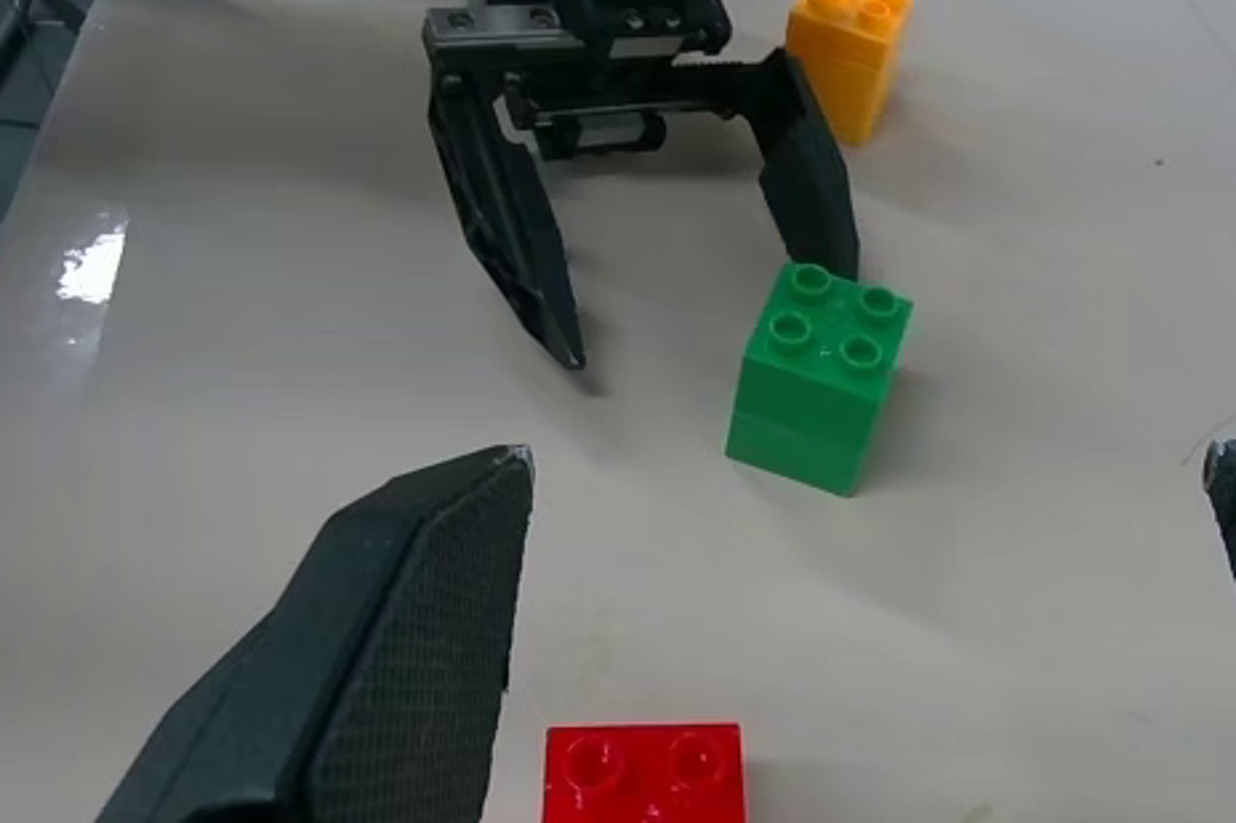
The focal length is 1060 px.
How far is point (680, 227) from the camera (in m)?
0.281
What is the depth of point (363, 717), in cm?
6.5
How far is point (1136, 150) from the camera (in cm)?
32.9
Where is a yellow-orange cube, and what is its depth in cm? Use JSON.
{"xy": [851, 41], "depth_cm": 28.6}
